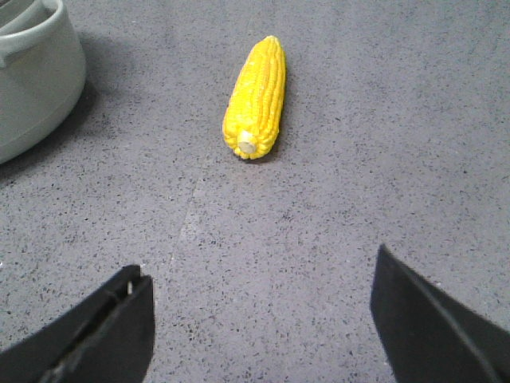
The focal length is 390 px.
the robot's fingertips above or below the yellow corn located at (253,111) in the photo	below
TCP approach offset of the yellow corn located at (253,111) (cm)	24.4
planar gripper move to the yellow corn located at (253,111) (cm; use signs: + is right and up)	-0.4, 0.9
